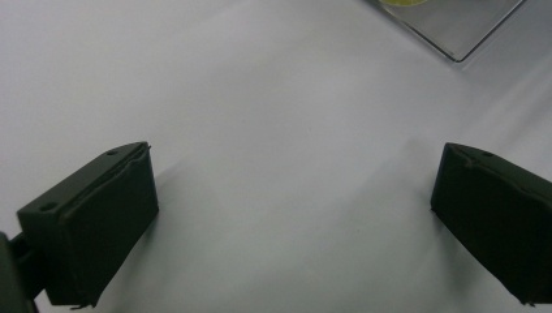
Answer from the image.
Prompt: Taking 6.2 centimetres as the threshold, is the box at (456, 33) beyond it from the camera? (Y/N)
Response: Y.

Prompt: Say whether point (176, 262) sits closer to the lens than point (266, 38) does. (Y/N)
Response: Y.

Prompt: Determine whether point (283, 29) is positioned farther from the camera than point (210, 144). (Y/N)
Response: Y.

Prompt: how far apart point (362, 166) and the box at (456, 33)
Roughly is fine. Write numbers in words.
Response: Eight centimetres.

Prompt: Need depth of point (362, 166) from the camera. Roughly is fine. Write numbers in words.
Response: Ten centimetres.

Prompt: Less than 20 centimetres between the lens and point (349, 91)? (Y/N)
Response: Y.

